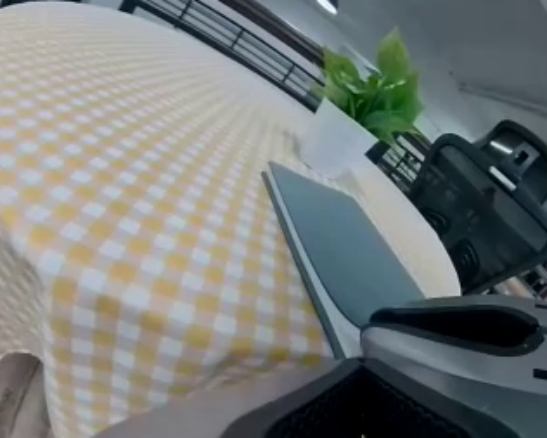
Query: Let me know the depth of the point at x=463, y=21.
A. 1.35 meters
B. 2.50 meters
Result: B.
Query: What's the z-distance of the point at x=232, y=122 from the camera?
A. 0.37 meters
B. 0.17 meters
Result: A.
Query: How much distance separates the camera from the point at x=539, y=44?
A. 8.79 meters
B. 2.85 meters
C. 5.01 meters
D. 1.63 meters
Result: D.
